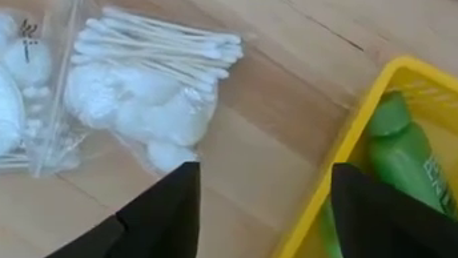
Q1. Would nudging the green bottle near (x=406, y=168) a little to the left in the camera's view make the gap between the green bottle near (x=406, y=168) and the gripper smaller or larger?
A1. smaller

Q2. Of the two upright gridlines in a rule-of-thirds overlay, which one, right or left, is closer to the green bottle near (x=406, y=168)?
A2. right

